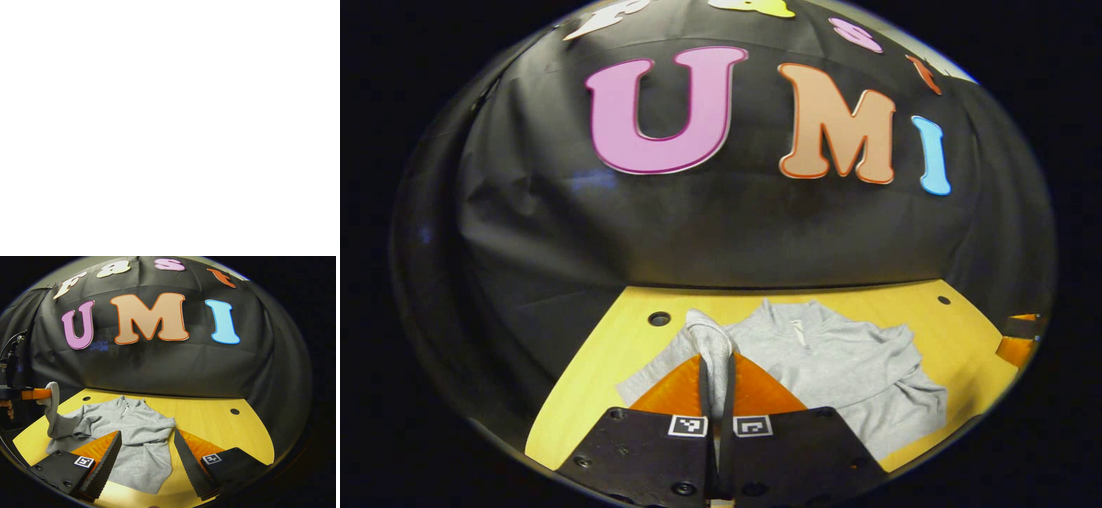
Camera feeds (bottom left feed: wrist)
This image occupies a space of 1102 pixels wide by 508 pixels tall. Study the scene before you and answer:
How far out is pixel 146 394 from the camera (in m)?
0.654

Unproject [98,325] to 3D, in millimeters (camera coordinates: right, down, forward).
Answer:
(-355, -355, 446)

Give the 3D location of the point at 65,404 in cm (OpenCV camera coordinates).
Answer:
(-65.3, 16.1, 48.6)

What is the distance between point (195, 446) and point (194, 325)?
0.565m

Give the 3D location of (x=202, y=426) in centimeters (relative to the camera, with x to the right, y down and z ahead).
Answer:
(14.9, 20.4, 42.0)

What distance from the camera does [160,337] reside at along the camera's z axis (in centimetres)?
51.0

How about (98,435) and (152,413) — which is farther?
(152,413)

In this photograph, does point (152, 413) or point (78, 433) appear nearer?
point (78, 433)

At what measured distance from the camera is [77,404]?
50.8 centimetres

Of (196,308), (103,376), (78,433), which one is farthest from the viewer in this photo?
(103,376)

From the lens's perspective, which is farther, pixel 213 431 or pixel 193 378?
pixel 193 378

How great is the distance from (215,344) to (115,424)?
635mm

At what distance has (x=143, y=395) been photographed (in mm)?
649

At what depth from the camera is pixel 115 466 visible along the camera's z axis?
0.685 feet

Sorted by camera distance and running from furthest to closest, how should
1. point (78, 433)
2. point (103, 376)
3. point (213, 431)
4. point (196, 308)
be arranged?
point (103, 376) > point (196, 308) > point (213, 431) > point (78, 433)

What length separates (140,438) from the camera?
31.1 centimetres

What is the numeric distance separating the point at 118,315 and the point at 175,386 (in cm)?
52.7

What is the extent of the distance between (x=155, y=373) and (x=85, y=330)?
489mm

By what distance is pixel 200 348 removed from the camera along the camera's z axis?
52.9cm

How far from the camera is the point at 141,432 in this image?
0.345 meters

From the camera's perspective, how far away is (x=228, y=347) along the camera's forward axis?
1.678ft

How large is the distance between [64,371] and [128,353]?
0.555 m

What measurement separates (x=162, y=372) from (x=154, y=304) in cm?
40.3
